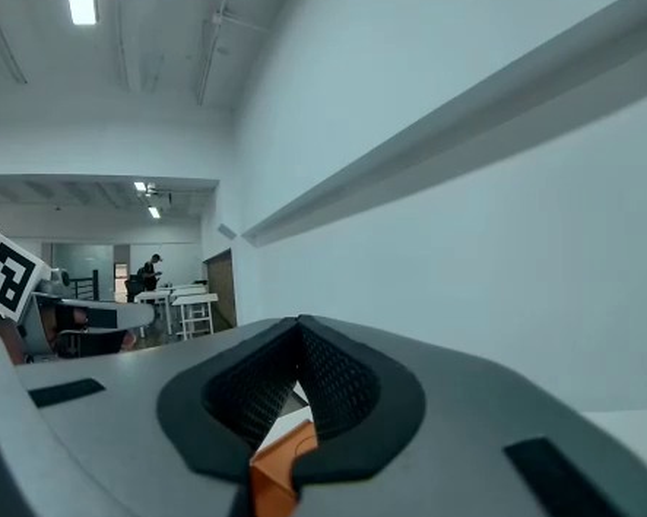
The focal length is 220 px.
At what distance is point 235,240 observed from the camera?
229.6 cm

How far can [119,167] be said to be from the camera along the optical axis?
156.1 centimetres

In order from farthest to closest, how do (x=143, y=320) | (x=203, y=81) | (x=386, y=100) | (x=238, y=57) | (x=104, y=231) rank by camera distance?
1. (x=104, y=231)
2. (x=203, y=81)
3. (x=238, y=57)
4. (x=386, y=100)
5. (x=143, y=320)

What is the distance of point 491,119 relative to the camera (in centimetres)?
48.3

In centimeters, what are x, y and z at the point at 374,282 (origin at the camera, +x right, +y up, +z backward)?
(22.4, -10.9, -98.6)

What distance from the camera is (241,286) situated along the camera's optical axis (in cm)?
221.2

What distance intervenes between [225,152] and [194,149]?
1.182ft

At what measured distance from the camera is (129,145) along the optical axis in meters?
1.601

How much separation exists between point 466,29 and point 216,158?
249.3 cm

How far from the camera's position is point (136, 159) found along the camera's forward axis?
5.456ft

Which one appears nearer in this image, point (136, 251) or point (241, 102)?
point (241, 102)

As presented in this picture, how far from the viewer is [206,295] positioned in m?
2.996

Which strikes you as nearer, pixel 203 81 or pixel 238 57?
pixel 238 57

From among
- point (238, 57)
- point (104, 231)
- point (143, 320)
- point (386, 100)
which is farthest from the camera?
point (104, 231)

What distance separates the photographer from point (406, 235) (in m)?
0.818

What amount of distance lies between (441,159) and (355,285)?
0.674 meters

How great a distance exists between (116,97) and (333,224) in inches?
113.83

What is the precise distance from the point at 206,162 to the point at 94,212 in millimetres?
4852

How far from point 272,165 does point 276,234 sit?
24.46 inches

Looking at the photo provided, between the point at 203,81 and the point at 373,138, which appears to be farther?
the point at 203,81

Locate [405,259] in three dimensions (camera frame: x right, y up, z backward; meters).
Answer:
(0.312, -0.009, -0.839)

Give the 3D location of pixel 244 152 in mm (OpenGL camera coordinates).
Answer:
(-772, 1022, -1900)

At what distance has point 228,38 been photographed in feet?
4.047
